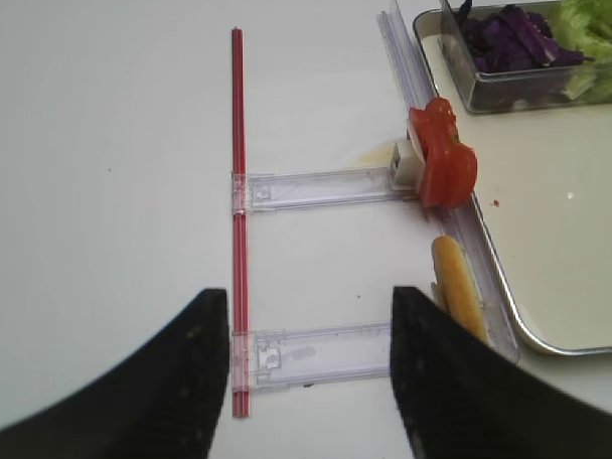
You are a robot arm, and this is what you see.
1. Along the viewing direction, how far away is the tomato slices near (445, 164)?
35.5 centimetres
2. Say the depth of the surface at (560, 359).
33.5 centimetres
3. Report the depth value at the tray near (548, 337).
34.4 centimetres
4. Is it the surface at (373, 220) or the surface at (203, 413) that's closer to the camera?
The surface at (203, 413)
